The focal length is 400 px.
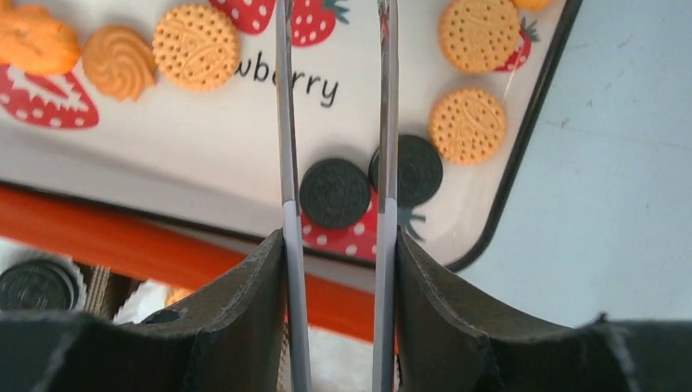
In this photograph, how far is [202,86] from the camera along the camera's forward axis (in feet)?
0.76

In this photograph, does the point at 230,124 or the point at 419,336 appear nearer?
the point at 419,336

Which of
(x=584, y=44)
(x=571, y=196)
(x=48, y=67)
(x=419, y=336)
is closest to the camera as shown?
(x=419, y=336)

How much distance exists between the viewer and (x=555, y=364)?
0.04m

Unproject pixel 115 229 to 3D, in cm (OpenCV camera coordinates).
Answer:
(-14.0, 2.0, 24.0)

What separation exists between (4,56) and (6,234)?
0.10 m

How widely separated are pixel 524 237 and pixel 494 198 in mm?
46

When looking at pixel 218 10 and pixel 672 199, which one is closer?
pixel 218 10

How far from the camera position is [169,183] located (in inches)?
9.97

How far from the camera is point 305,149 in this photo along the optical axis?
25.5 cm

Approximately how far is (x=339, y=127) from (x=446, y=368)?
0.656 feet

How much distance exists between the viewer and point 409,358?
0.10 metres

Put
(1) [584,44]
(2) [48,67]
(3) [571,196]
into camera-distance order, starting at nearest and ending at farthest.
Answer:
(2) [48,67] < (1) [584,44] < (3) [571,196]

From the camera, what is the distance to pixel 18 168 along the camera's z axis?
0.790 ft

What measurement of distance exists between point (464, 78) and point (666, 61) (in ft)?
0.45

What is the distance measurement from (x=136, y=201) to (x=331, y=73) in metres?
0.15

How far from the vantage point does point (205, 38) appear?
223 millimetres

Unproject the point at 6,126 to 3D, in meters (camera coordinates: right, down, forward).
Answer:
(-0.204, -0.042, 0.236)

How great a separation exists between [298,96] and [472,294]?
187mm

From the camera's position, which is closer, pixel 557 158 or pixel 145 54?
pixel 145 54

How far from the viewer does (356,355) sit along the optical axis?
0.937 ft

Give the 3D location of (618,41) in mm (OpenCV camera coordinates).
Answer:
(175, -100, 255)

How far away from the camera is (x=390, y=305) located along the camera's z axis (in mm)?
126
